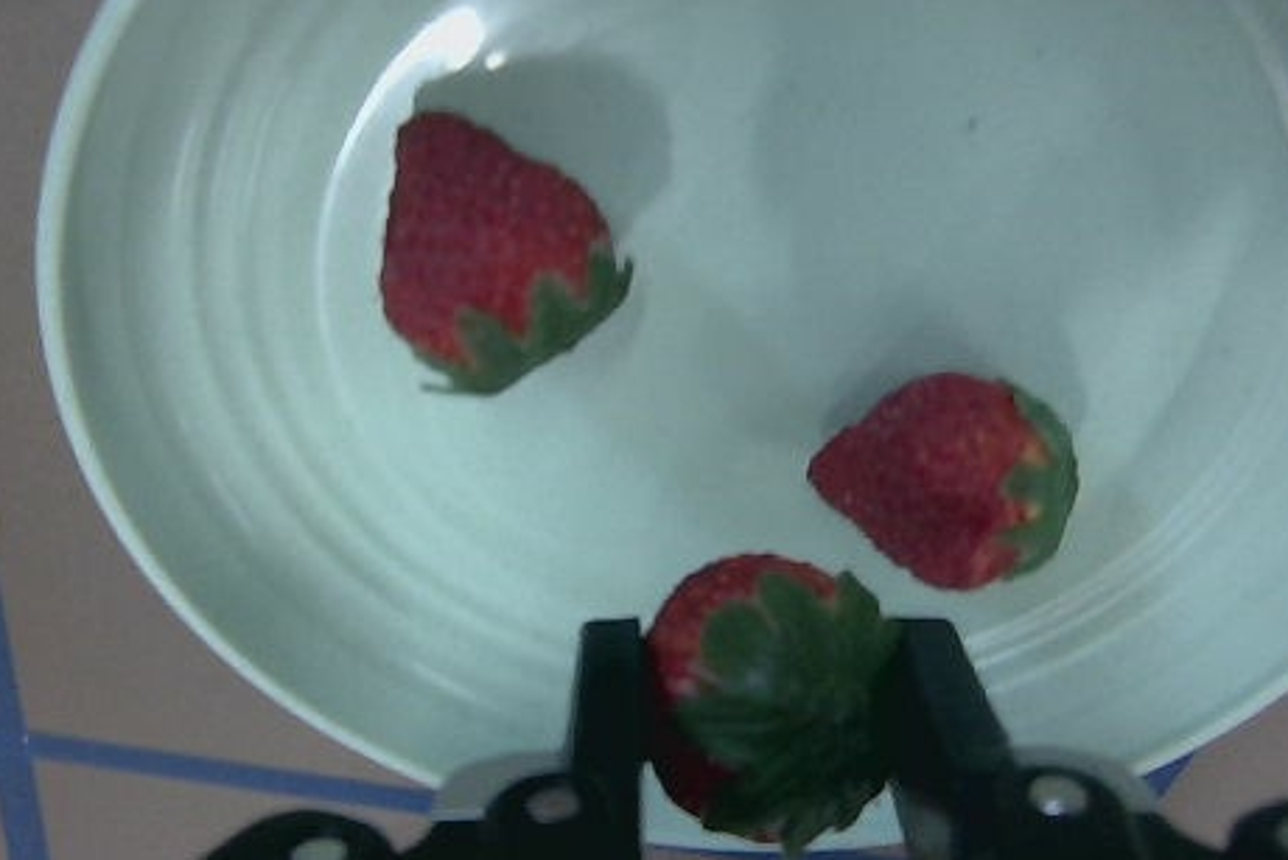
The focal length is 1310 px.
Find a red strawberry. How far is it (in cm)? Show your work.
Pixel: (502, 275)
Edge pixels: (396, 168), (572, 344)
Size in pixels = sqrt((572 - 396)**2 + (344 - 168)**2) = 249 px
True size ~ 3.2 cm
Distance from the camera = focal length * true size / size in pixels = 1310 * 3.2 / 249 = 16.8 cm
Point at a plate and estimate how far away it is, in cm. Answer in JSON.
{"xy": [1037, 46], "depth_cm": 16.4}
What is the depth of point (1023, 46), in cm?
16.4
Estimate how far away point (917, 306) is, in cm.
19.0
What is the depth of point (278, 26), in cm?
15.6
